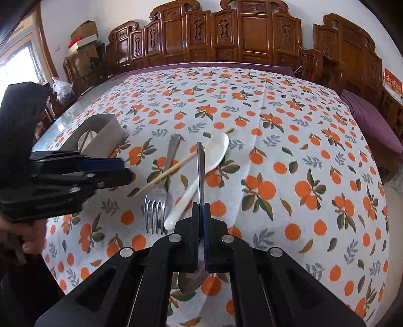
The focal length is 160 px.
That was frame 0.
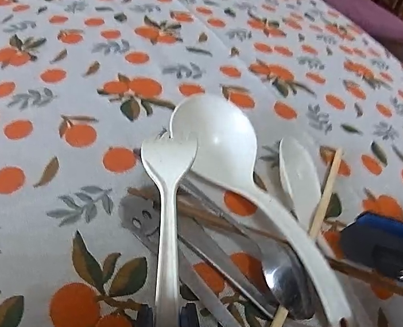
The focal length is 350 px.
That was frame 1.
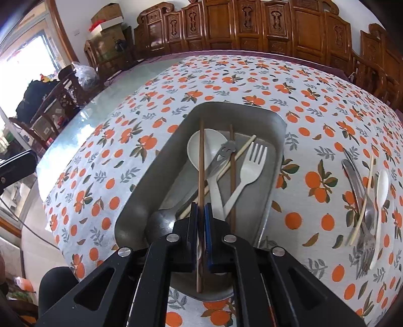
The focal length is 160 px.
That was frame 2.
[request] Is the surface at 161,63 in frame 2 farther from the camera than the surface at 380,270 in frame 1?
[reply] Yes
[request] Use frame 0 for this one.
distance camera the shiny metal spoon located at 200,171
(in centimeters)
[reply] 14.9
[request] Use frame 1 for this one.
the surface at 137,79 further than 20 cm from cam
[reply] Yes
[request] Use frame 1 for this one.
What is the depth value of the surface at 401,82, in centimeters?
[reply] 41.1
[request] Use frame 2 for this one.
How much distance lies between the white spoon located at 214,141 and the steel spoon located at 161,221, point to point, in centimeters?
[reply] 12.0
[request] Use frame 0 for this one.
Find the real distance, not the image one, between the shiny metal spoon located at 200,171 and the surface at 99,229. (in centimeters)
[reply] 17.2
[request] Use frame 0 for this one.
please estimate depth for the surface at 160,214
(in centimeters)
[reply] 18.1
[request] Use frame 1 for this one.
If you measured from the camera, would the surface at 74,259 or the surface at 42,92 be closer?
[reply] surface at 74,259
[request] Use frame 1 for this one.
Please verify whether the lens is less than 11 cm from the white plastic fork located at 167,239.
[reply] No
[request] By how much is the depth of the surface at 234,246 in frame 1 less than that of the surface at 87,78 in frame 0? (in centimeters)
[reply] 104.1
